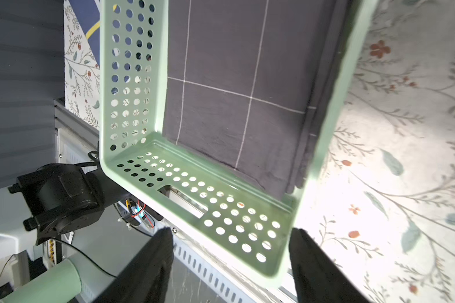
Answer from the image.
Operator: Distance of the dark grid-lined cloth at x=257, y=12 from the lens? In millimeters, please.
Robot: 180 millimeters.
Operator: From the fingertips, how far forward (along the gripper axis) is the pale mint-green perforated plastic basket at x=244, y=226? In millimeters, please.
Robot: 80 millimeters.
Operator: How much lateral travel brings the tool tip in line with the pale mint-green perforated plastic basket? In millimeters, please.
Robot: Right by 10 millimeters.
Operator: right shift needed to reach the dark grid-lined cloth?
Robot: Yes.
